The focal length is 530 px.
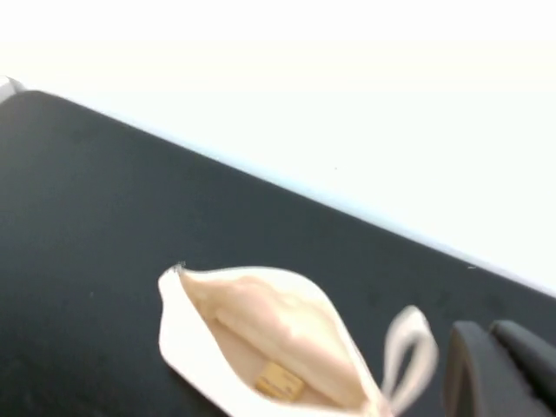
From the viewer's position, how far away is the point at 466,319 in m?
0.501

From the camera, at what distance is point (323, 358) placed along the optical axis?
426 mm

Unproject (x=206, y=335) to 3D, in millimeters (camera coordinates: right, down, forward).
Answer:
(-53, 87, 398)

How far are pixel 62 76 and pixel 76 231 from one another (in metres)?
0.249

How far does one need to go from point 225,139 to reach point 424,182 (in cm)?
23.6

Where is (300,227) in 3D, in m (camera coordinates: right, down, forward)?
(0.026, 0.008, 0.571)

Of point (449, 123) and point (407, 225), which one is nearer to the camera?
point (449, 123)

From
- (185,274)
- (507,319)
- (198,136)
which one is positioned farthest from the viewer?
(198,136)

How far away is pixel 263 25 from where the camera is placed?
0.499 metres

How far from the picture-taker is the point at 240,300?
438 millimetres

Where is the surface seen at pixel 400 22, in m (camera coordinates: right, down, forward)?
(0.101, -0.162, 0.436)

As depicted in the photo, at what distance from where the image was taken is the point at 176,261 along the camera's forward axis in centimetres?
53.3

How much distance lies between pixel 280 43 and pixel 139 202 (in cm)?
23.1

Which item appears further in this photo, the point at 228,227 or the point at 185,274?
the point at 228,227

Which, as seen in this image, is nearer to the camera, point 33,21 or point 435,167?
point 435,167

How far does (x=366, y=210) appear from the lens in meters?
0.590

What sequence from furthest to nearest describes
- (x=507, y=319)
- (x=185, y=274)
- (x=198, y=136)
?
1. (x=198, y=136)
2. (x=507, y=319)
3. (x=185, y=274)

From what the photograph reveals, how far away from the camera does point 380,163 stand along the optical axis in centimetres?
54.0

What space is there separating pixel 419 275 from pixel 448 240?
5.8cm

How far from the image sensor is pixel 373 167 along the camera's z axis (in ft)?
1.795

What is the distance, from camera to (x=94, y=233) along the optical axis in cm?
55.4

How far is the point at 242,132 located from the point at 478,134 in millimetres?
255

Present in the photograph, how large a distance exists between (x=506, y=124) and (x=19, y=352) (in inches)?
18.14
